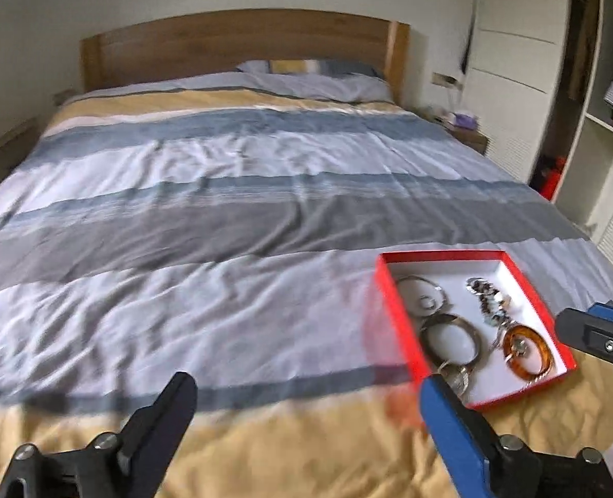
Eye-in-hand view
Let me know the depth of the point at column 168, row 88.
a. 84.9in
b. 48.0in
b

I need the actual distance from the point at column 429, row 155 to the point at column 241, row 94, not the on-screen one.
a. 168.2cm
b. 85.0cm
b

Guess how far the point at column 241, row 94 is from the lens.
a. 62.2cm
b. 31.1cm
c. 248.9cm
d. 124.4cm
d

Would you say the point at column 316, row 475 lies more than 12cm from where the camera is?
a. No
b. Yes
b

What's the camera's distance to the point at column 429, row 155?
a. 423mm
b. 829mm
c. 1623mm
b

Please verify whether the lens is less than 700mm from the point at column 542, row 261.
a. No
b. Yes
b

